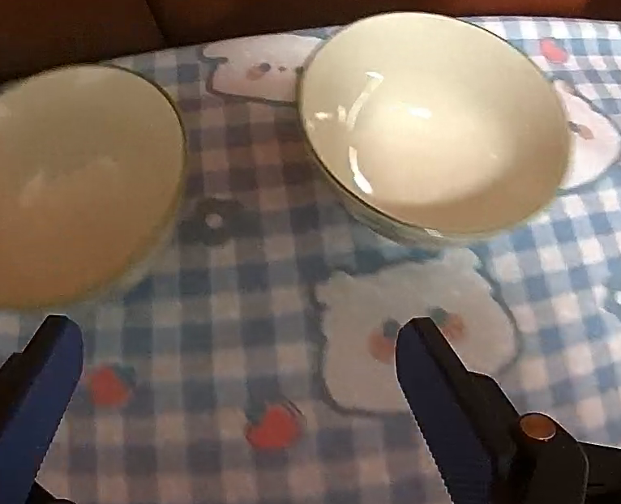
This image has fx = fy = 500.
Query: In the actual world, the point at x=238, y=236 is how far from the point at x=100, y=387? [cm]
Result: I get 10.3 centimeters.
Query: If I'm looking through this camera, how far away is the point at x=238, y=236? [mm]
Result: The depth is 254 millimeters.
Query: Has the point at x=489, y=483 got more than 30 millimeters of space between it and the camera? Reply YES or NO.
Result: YES
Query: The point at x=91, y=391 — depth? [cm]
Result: Around 21.7 centimeters.
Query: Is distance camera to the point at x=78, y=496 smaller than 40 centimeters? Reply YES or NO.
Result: YES
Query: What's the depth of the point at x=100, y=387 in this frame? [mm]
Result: Depth: 217 millimeters.
